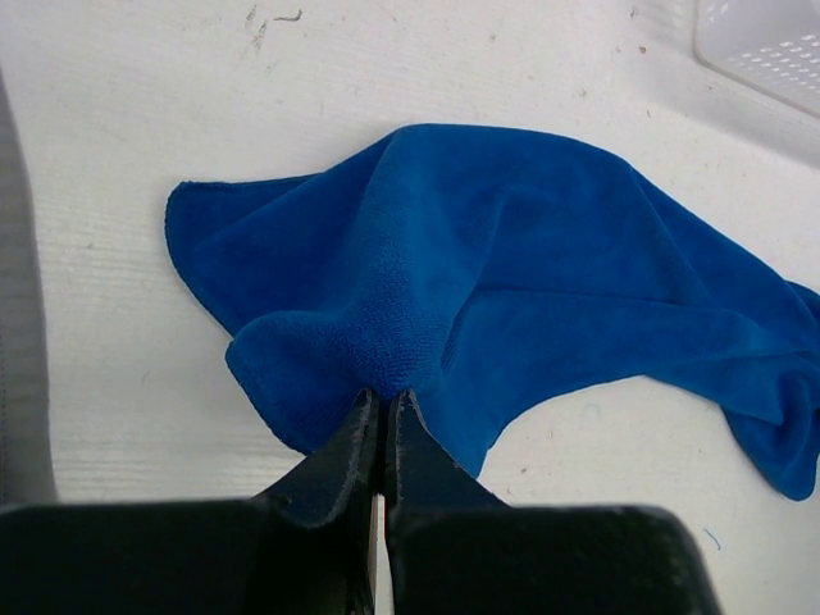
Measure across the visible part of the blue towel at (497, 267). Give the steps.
True size ~ 19.6 cm
Endpoints: (483, 459), (508, 130)
Size in pixels = sqrt((508 - 483)**2 + (459 - 130)**2) = 330 px
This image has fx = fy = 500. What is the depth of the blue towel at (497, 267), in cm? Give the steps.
Distance = focal length * true size / size in pixels = 500 * 19.6 / 330 = 29.7 cm
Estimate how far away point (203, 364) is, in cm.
24.4
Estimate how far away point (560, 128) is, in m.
0.331
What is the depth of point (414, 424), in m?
0.110
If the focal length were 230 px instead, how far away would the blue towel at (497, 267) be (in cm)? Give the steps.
Distance = focal length * true size / size in pixels = 230 * 19.6 / 330 = 13.7 cm
